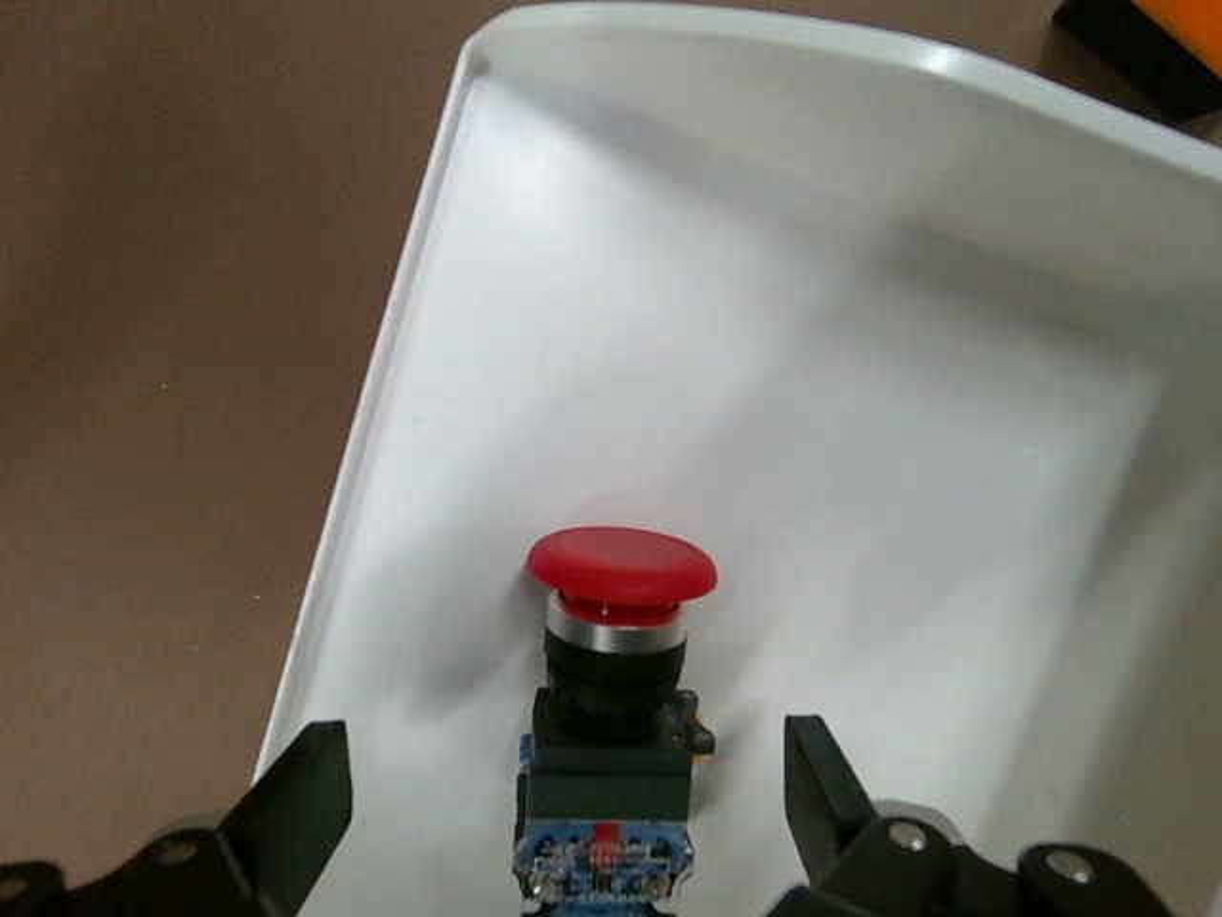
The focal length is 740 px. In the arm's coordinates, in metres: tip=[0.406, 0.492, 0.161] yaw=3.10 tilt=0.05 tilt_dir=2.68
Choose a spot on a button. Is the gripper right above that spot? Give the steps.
Button: pixel (615, 719)
Going straight down, the gripper lands at: (566, 730)
Offset right in the picture ≈ 0.010 m
Offset up in the picture ≈ 0.011 m
Picture right, in the arm's axes = (cos(yaw), sin(yaw)) = (cos(3.10), sin(3.10)) = (-0.999, 0.042)
Picture up, in the arm's axes = (-sin(yaw), cos(yaw)) = (-0.042, -0.999)
Move = offset right × picture right + offset up × picture up = 0.010 × (-0.999, 0.042) + 0.011 × (-0.042, -0.999) = (-0.010, -0.011) m
New position = tip + move = (0.406, 0.492) + (-0.010, -0.011) = (0.396, 0.481) m
Length of the move = √((-0.010)² + (-0.011)²) = 0.015 m
Lined up (within 0.02 m)? 0.015 < 0.02, so yes
